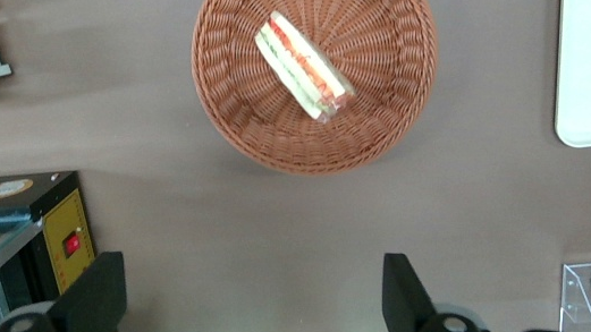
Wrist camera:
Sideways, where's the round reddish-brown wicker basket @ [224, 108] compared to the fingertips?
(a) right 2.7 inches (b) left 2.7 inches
(b) left 2.7 inches
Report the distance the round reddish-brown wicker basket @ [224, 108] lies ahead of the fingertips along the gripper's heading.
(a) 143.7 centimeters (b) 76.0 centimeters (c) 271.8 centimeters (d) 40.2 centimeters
(d) 40.2 centimeters
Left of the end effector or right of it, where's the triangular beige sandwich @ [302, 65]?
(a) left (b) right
(b) right
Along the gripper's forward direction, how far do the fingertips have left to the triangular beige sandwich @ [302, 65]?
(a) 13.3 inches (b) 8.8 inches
(a) 13.3 inches
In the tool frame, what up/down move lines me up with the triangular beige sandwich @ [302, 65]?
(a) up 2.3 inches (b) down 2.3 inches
(a) up 2.3 inches
